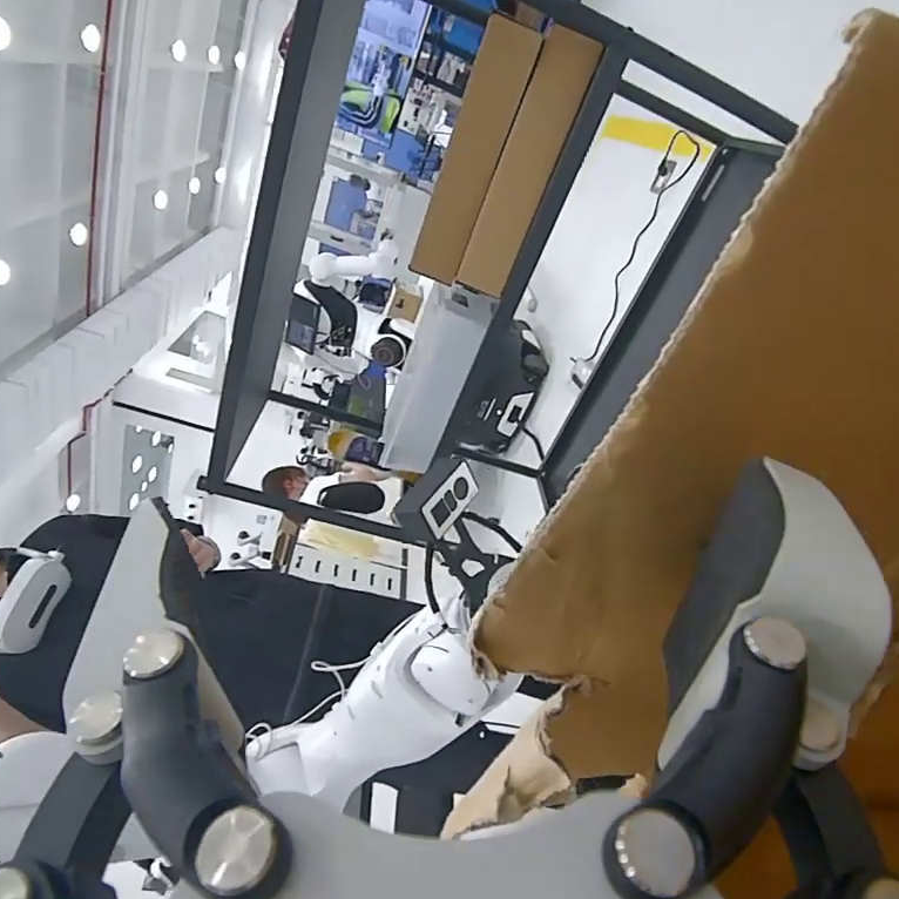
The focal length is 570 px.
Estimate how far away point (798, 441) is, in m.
0.129
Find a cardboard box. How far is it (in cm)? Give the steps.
Location: (507, 54)
Opposite edges: (426, 276), (519, 23)
Span in pixels = √((519 − 426)² + (276 − 23)²) = 270 px
Actual span ≈ 31.0 cm
Distance from the camera = focal length × actual span / span in pixels = 570 × 31.0 / 270 = 65.4 cm
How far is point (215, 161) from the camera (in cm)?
542.9
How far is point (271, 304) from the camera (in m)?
0.836
